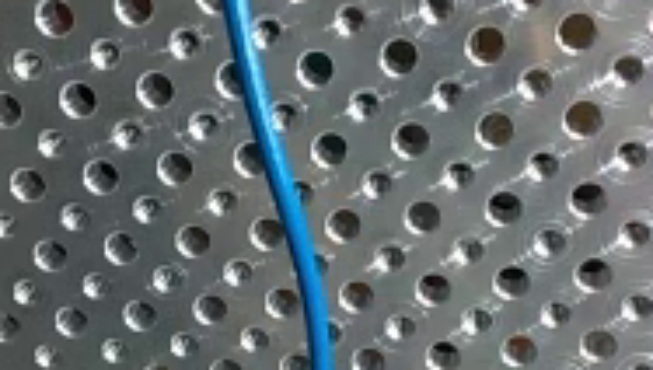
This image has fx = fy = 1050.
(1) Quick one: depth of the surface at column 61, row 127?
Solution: Estimated at 26.7 cm.
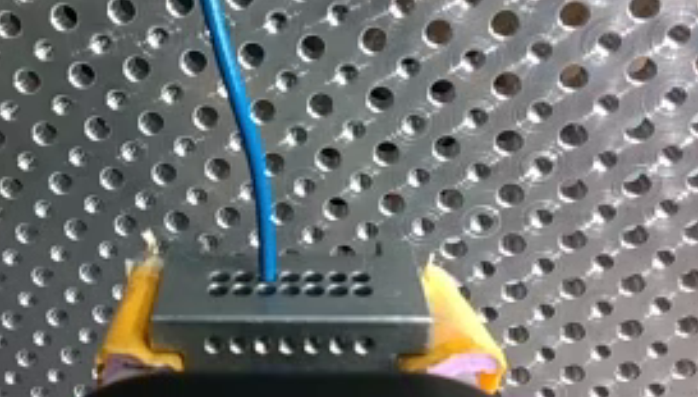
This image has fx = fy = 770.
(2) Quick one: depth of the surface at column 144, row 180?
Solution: Estimated at 27.4 cm.
